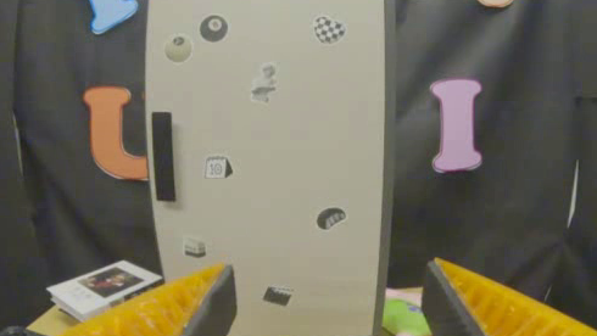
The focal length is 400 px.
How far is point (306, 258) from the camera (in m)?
0.626
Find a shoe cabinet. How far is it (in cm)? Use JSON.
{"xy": [268, 129], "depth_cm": 61.1}
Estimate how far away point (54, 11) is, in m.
1.078
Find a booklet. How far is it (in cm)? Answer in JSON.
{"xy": [102, 289], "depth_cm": 73.3}
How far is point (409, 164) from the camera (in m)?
1.210
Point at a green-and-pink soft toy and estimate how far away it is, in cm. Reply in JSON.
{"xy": [405, 320], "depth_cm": 74.6}
